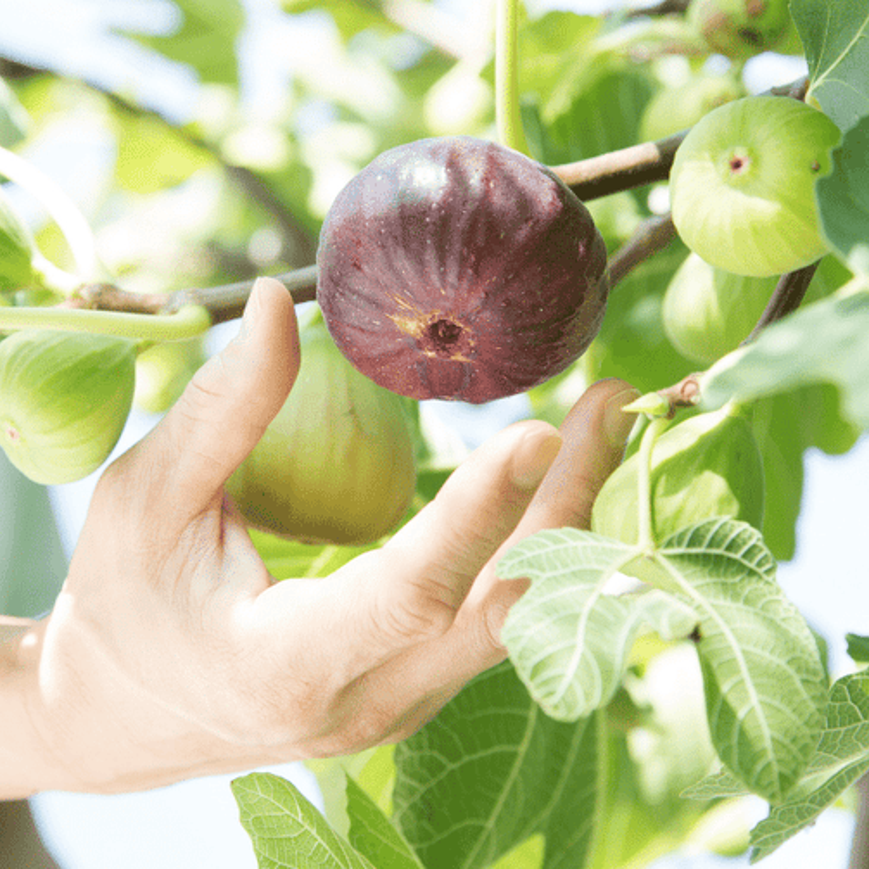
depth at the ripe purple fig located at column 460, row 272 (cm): 31.5
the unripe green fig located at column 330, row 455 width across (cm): 4.7
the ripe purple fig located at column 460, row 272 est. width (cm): 6.1
